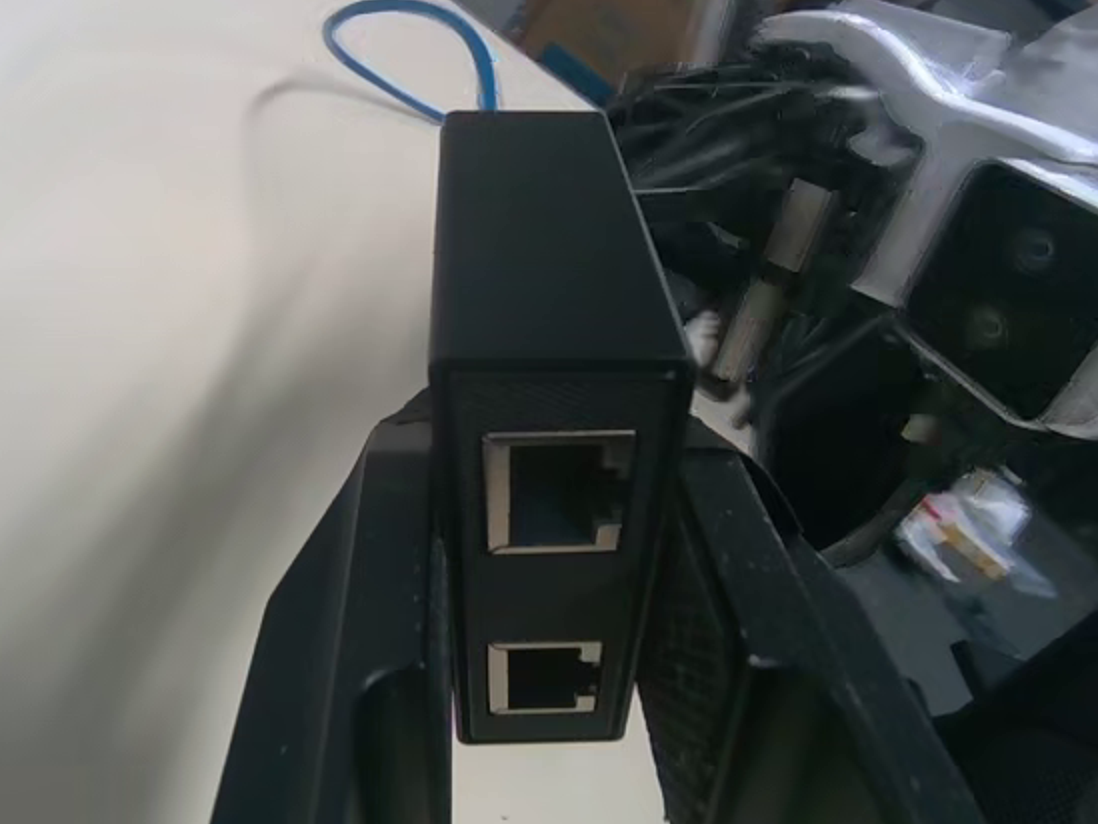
Query: Length of the small black box at pixel (563, 371) (millimeters)?
Result: Approximately 73 millimetres.
Query: Give your best guess for how wide the small black box at pixel (563, 371) is. Give it in millimeters.
Result: Approximately 21 millimetres.
Query: distance camera the small black box at pixel (563, 371)
Give it in millimeters.
Result: Approximately 63 millimetres.
